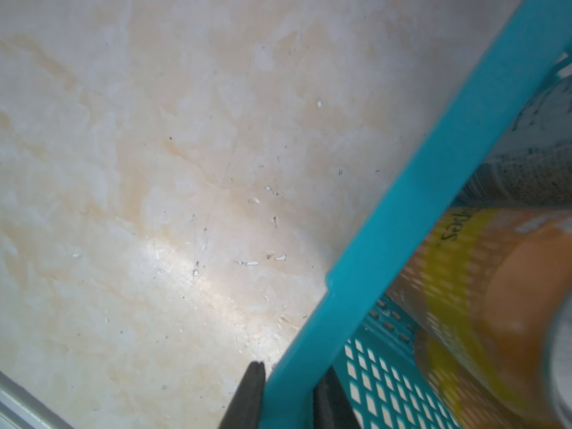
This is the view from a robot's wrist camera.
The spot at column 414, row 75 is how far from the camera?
Close to 16.5 cm.
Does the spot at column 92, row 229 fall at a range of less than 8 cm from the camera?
no
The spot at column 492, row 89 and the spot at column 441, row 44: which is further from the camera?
The spot at column 441, row 44.
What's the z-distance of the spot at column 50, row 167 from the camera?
About 17.7 cm.
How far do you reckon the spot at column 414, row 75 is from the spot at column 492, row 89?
The distance is about 12.0 cm.
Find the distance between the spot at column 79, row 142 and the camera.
I'd say 17.6 cm.
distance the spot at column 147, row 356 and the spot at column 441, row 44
Best guess: 29.8 cm.
